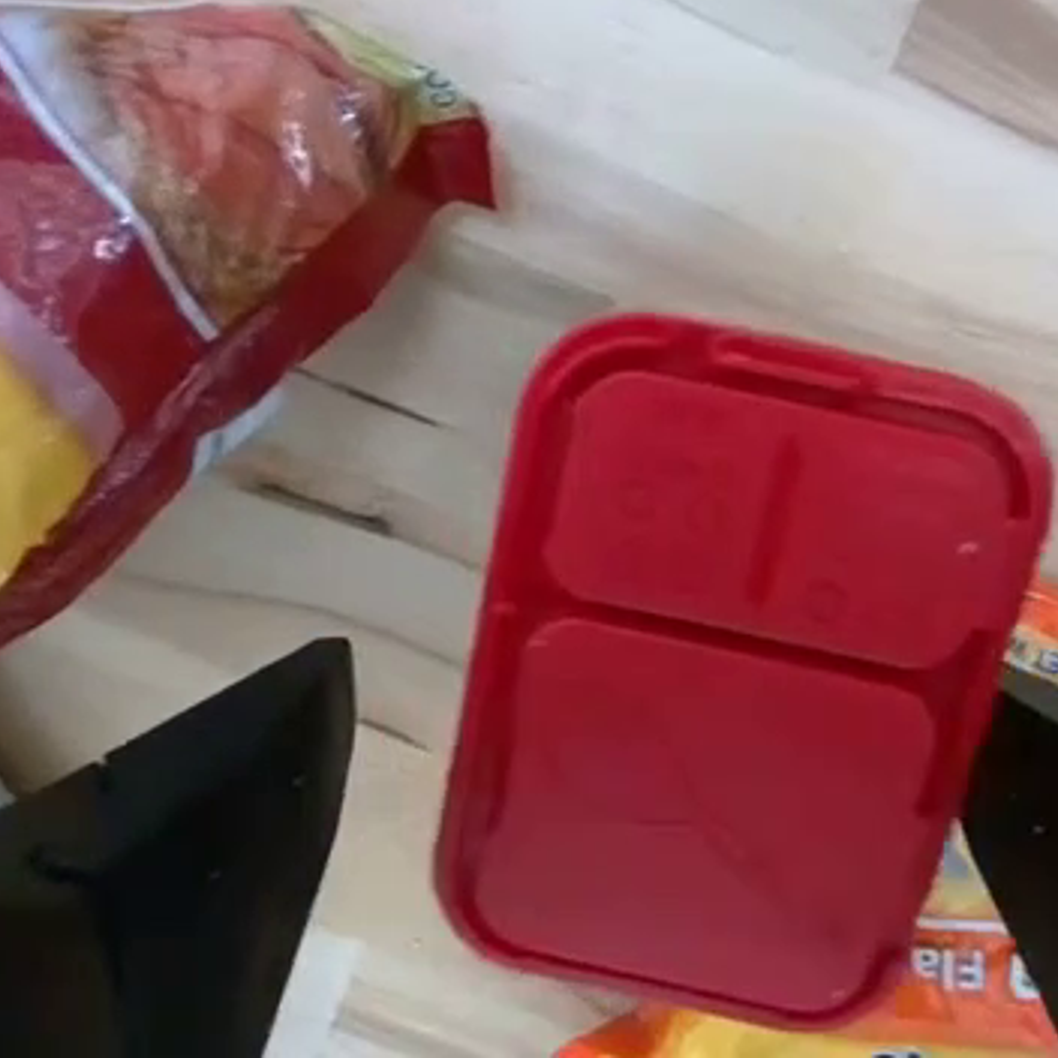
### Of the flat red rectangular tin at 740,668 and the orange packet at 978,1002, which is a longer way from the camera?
The orange packet

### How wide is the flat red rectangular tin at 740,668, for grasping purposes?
4.7 cm

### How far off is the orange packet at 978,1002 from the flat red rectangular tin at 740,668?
10.3 cm

